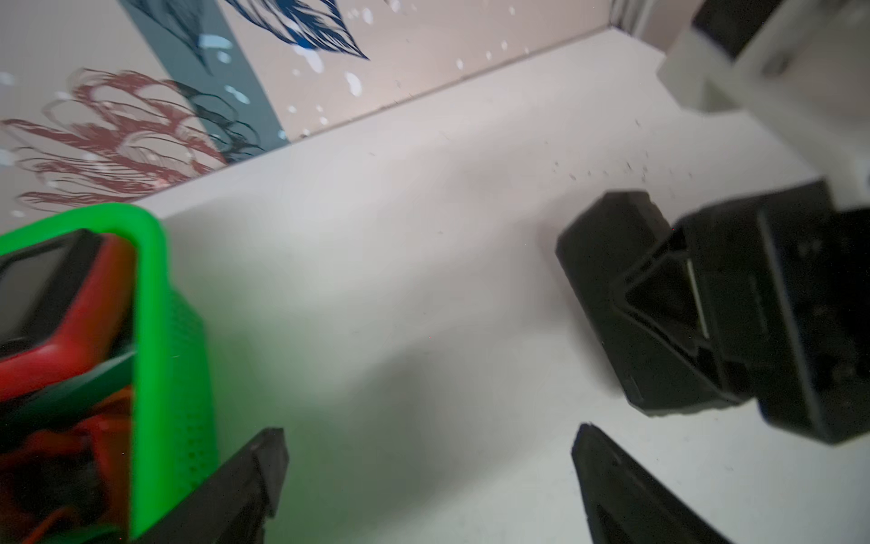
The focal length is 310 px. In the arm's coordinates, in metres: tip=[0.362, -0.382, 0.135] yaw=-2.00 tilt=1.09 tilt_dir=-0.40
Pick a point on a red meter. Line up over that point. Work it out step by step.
Red meter: at (79, 302)
Spot straight below the gripper: (442, 468)
Error right in the image ≈ -0.183 m
Error up in the image ≈ 0.064 m
Image right, in the arm's axes = (cos(yaw), sin(yaw)) = (cos(-2.00), sin(-2.00)) = (-0.416, -0.909)
Image up, in the arm's axes = (-sin(yaw), cos(yaw)) = (0.909, -0.416)
Move = error right * image right + error up * image up = -0.183 * (-0.416, -0.909) + 0.064 * (0.909, -0.416) = (0.134, 0.140) m
New position = tip + move = (0.362, -0.382) + (0.134, 0.140) = (0.496, -0.242) m
Length of the move = sqrt(0.134^2 + 0.140^2) = 0.194 m
Lined up before moving (within 0.02 m)? 0.194 >= 0.02, so no
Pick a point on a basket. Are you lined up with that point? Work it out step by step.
Basket: at (160, 330)
Spot straight below the gripper: (442, 468)
Error right in the image ≈ -0.141 m
Error up in the image ≈ 0.052 m
Image right, in the arm's axes = (cos(yaw), sin(yaw)) = (cos(-2.00), sin(-2.00)) = (-0.416, -0.909)
Image up, in the arm's axes = (-sin(yaw), cos(yaw)) = (0.909, -0.416)
Move = error right * image right + error up * image up = -0.141 * (-0.416, -0.909) + 0.052 * (0.909, -0.416) = (0.106, 0.107) m
New position = tip + move = (0.362, -0.382) + (0.106, 0.107) = (0.468, -0.275) m
Length of the move = sqrt(0.106^2 + 0.107^2) = 0.151 m
Lined up (within 0.02 m)? 0.151 >= 0.02, so no
